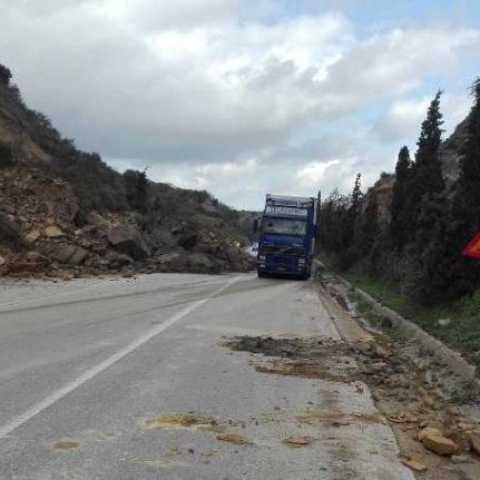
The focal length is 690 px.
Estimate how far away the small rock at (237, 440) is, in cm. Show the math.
Opposite edges: (218, 434), (253, 443)
True size ≈ 31.5 cm
Size in the image = √((253 - 218)² + (443 - 434)²) = 36 px
Distance from the camera = focal length · true size / size in the image = 690 · 31.5 / 36 = 603.8 cm
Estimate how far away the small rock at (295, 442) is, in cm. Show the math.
Opposite edges: (283, 441), (311, 441)
True size ≈ 24.0 cm
Size in the image = 311 - 283 = 28 px
Distance from the camera = focal length · true size / size in the image = 690 · 24.0 / 28 = 591.4 cm
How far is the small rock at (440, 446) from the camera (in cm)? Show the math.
Opposite edges: (422, 437), (457, 452)
True size ≈ 34.1 cm
Size in the image = √((457 - 422)² + (452 - 437)²) = 38 px
Distance from the camera = focal length · true size / size in the image = 690 · 34.1 / 38 = 619.2 cm
